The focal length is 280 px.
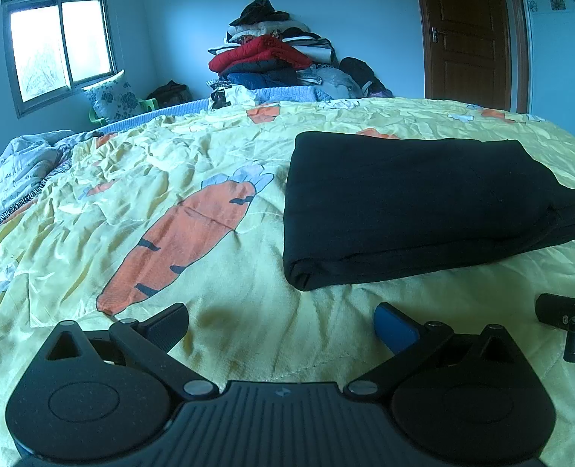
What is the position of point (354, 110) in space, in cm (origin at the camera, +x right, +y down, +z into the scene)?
(14.1, -25.9, 54.0)

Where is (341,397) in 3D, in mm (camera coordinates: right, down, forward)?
(13, 39, 58)

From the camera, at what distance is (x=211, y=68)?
176.7 cm

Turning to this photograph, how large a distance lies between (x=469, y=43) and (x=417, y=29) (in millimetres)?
475

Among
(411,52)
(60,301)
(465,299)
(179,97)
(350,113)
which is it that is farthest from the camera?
(179,97)

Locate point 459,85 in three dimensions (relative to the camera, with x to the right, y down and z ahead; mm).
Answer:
(1472, -1267, 1814)

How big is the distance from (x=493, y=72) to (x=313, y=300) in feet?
8.910

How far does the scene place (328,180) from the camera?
0.236m

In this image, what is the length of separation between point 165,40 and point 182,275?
2951 mm

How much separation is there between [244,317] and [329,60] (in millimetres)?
2115

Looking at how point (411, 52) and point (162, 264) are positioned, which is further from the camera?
point (411, 52)

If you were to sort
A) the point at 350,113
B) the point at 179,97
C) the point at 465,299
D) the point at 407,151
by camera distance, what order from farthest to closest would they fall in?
the point at 179,97 > the point at 350,113 > the point at 407,151 > the point at 465,299

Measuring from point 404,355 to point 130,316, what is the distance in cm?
16.1

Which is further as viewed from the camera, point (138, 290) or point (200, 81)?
point (200, 81)

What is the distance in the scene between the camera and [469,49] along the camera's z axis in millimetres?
1597

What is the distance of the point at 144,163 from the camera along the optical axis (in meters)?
0.423

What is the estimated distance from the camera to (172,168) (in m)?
0.369

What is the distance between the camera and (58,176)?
511 mm

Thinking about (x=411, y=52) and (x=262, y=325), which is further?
(x=411, y=52)

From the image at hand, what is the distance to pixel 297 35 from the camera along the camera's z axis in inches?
66.11

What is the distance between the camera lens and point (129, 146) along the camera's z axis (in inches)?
20.56

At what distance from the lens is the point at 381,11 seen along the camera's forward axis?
166.9cm

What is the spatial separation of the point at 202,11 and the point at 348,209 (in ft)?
9.100
